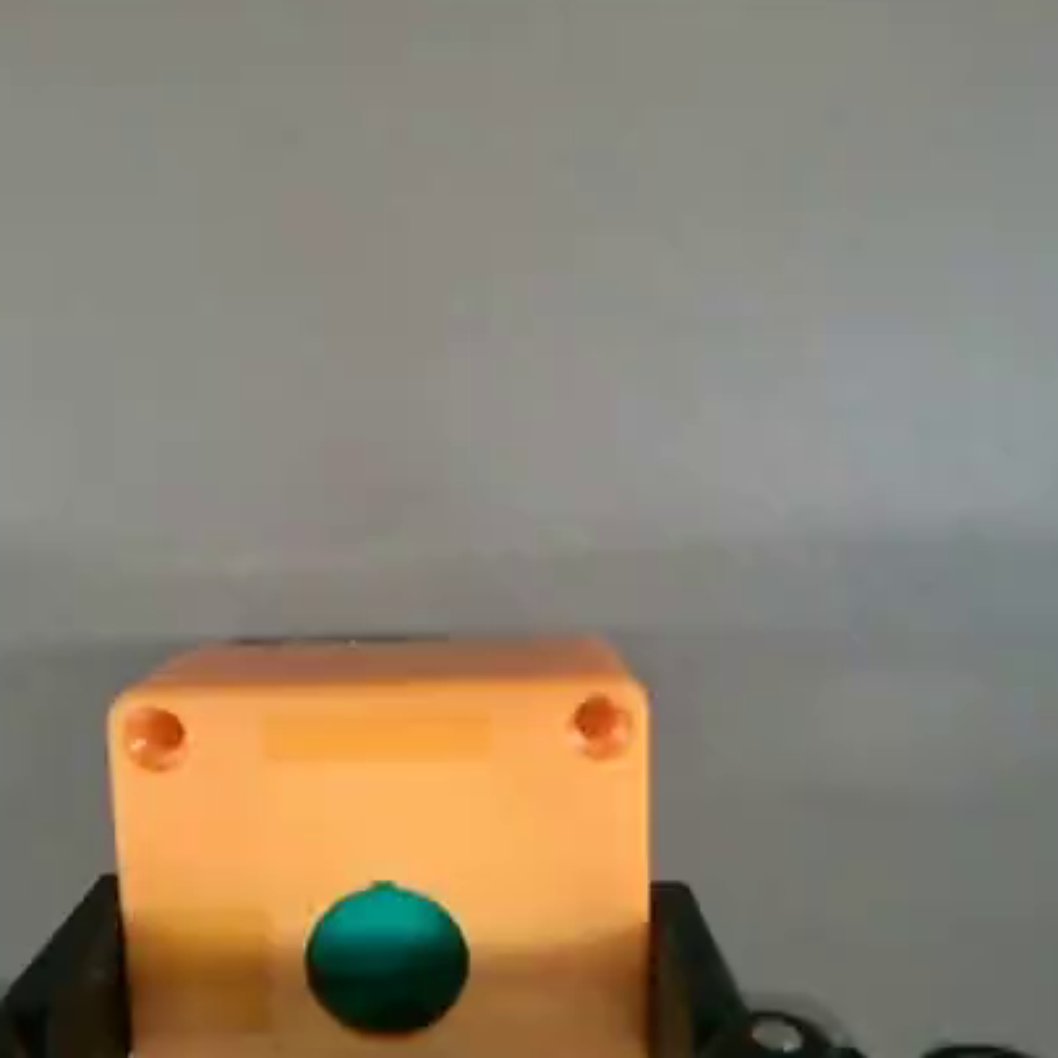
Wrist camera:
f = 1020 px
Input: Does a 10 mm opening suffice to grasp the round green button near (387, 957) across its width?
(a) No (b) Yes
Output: (a)
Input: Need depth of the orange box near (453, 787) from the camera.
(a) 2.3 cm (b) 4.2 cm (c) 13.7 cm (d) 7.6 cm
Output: (c)
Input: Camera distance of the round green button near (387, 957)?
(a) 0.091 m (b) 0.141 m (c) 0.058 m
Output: (b)
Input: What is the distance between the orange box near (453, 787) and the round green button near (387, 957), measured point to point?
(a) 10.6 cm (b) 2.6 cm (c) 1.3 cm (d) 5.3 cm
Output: (b)
